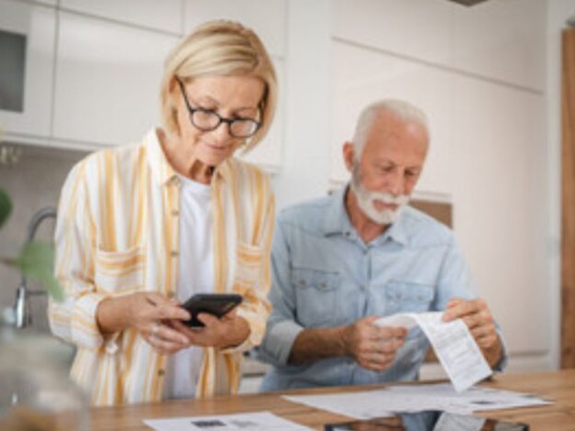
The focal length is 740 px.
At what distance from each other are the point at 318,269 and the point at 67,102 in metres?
1.04

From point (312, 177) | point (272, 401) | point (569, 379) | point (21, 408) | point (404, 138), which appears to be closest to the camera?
point (21, 408)

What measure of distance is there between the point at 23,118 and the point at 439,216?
183cm

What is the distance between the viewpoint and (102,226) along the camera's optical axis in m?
1.39

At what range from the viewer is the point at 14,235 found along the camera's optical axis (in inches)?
101

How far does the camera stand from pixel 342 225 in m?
1.97

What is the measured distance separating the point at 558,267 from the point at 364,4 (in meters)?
1.69

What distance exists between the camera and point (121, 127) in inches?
98.1

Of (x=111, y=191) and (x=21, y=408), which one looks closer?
(x=21, y=408)

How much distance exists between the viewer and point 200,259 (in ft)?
4.99

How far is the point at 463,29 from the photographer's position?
3.45m

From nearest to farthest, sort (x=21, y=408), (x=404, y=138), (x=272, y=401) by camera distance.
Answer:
(x=21, y=408)
(x=272, y=401)
(x=404, y=138)

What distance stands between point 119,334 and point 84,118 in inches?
47.6

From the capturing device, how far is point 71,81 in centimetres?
239

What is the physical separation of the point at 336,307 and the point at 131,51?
120 centimetres

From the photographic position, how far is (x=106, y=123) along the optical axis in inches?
96.9

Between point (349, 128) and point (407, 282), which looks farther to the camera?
point (349, 128)

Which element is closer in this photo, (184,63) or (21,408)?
(21,408)

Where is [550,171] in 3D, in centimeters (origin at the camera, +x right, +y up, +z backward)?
(135, 22, -379)

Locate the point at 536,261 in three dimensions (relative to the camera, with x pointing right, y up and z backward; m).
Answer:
(1.27, -0.23, -3.75)

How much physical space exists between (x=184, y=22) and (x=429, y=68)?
121 centimetres

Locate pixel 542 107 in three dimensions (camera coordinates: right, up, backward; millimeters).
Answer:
(1302, 551, -3777)

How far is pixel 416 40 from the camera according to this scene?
129 inches
